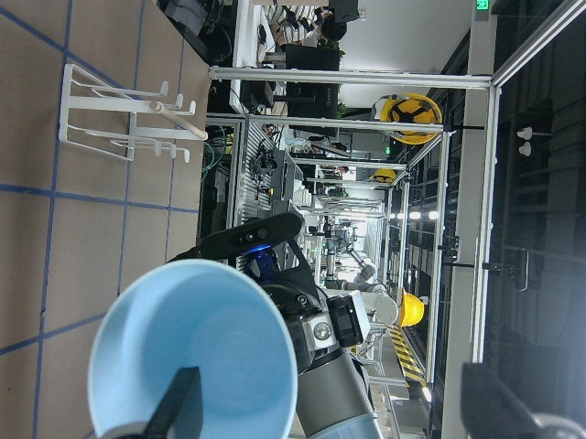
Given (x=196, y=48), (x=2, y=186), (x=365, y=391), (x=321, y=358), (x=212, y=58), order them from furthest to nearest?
(x=212, y=58) → (x=196, y=48) → (x=2, y=186) → (x=365, y=391) → (x=321, y=358)

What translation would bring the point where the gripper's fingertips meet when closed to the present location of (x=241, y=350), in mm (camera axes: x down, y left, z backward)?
(5, 39, -46)

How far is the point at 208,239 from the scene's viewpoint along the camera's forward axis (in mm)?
341

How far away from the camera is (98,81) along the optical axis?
2.618 ft

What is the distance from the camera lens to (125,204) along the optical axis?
3.104 feet

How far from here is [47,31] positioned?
661mm

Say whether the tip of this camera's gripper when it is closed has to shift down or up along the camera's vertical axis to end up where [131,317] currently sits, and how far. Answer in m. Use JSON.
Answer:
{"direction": "up", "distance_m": 0.020}

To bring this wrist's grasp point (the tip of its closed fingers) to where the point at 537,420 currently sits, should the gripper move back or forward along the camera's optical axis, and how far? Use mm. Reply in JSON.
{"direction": "back", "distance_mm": 48}

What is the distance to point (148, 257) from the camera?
108.0 centimetres

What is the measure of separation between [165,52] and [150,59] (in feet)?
0.286

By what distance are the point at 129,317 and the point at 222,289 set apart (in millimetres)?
39

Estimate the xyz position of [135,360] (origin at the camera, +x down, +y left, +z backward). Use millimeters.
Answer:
(59, 67, -178)

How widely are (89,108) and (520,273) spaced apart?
130.3cm

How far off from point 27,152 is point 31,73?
0.119 m

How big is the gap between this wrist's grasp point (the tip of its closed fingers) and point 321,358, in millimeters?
243

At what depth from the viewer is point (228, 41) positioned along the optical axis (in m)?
1.429

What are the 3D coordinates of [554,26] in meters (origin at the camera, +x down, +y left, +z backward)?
(-0.419, -0.555, -0.905)

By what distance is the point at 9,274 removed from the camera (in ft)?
2.064

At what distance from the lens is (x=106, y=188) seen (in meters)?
0.867

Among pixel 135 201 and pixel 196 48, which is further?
pixel 196 48

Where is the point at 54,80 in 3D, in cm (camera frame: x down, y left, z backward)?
(-22.9, 39.2, -68.9)

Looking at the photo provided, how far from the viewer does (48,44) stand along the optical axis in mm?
668

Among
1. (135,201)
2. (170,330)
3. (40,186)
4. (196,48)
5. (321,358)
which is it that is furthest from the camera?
(196,48)

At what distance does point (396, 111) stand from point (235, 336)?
6.461 feet

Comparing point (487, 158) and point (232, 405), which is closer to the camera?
point (232, 405)

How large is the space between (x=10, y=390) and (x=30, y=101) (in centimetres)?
44.3

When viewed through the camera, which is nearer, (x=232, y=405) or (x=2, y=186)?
(x=232, y=405)
